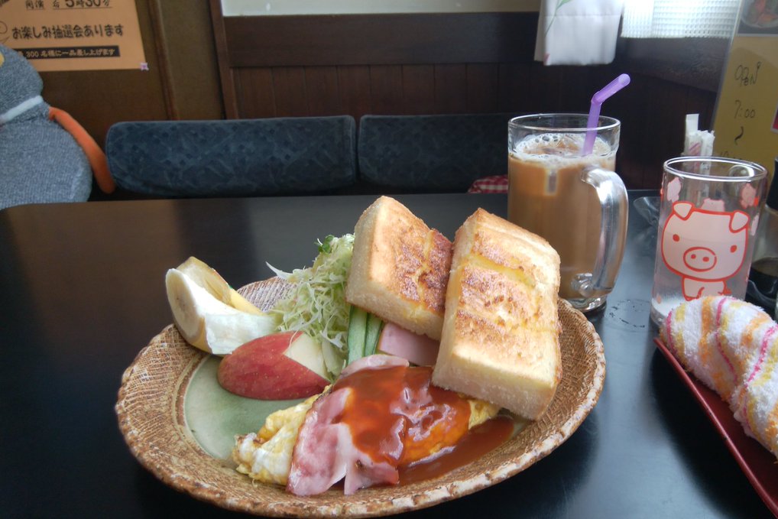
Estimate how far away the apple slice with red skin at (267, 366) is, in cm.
40.6
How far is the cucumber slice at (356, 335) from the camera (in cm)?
43.5
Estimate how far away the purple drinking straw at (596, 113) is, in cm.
50.2
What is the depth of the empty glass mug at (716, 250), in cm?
46.4
